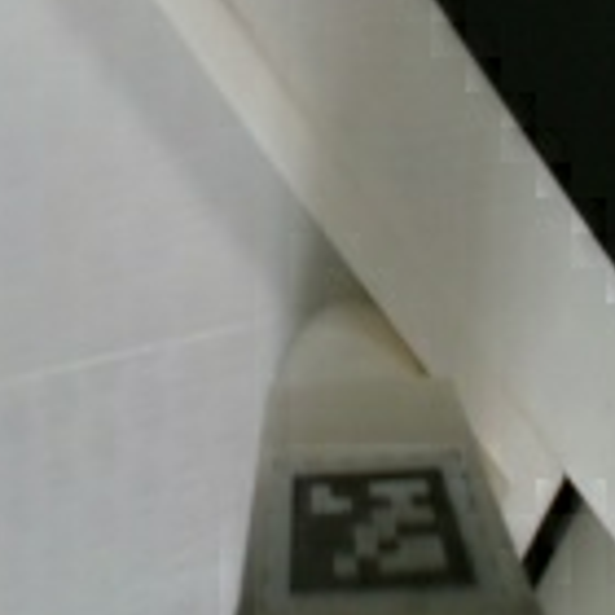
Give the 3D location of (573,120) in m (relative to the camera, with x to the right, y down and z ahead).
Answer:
(0.054, -0.021, 0.139)

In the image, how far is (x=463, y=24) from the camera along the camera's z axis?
0.137 metres

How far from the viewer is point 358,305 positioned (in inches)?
5.45

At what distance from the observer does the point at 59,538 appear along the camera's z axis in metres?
0.149

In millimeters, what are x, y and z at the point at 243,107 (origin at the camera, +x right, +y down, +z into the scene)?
(-10, -18, 111)

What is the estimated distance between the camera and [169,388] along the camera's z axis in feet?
0.475

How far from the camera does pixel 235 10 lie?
0.108m

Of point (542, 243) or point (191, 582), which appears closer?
point (542, 243)

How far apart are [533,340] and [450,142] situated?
0.078 feet

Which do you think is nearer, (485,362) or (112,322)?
(485,362)

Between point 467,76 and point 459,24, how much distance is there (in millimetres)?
30

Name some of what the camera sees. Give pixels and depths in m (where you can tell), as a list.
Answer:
- panel floor [54,287]: 0.143 m
- leg [379,551]

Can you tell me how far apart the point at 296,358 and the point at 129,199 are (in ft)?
0.124

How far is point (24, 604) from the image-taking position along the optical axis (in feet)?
0.497

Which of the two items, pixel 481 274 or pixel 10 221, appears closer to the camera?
pixel 481 274

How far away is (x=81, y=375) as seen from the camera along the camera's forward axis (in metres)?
0.145

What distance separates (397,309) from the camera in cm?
11.5
